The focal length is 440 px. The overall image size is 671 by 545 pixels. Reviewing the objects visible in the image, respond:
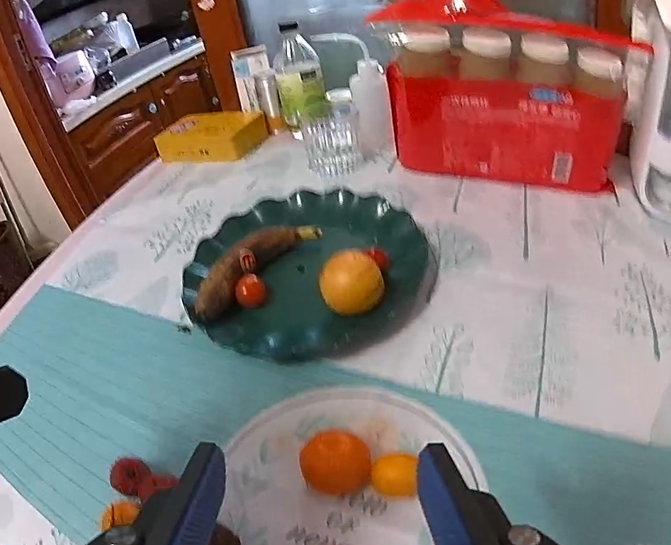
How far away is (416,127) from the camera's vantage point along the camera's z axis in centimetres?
51.3

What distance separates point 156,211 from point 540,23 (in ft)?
1.84

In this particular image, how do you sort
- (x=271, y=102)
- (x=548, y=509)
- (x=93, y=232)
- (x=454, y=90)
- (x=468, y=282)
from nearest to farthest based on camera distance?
1. (x=548, y=509)
2. (x=468, y=282)
3. (x=454, y=90)
4. (x=93, y=232)
5. (x=271, y=102)

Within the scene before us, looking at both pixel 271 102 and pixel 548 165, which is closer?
pixel 548 165

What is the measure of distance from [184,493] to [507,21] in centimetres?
51.1

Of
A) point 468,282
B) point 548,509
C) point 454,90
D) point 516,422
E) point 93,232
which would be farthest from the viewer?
point 93,232

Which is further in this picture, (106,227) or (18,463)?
(106,227)

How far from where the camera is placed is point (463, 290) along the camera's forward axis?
1.298 ft

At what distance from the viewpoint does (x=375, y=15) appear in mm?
446

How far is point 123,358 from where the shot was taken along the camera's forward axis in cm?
38.7

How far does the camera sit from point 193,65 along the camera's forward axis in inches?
68.91

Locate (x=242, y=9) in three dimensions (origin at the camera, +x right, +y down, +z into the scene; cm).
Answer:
(-16.5, -50.1, 69.3)

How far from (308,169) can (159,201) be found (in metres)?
0.23

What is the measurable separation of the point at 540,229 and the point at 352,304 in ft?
0.82

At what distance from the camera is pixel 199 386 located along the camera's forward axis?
1.150 ft

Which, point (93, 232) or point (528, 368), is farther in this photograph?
point (93, 232)

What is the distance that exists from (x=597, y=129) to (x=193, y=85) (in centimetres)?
178.6

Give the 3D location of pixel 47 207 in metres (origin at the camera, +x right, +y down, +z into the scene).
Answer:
(-1.050, -0.281, 1.333)

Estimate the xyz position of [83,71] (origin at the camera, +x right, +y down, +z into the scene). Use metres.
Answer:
(-0.893, -0.773, 1.271)

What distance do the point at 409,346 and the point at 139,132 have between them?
1.59m

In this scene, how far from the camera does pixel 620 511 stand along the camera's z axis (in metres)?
0.22

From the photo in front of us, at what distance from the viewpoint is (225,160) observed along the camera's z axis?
68.0cm

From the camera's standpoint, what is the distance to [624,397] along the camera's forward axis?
28.5 cm
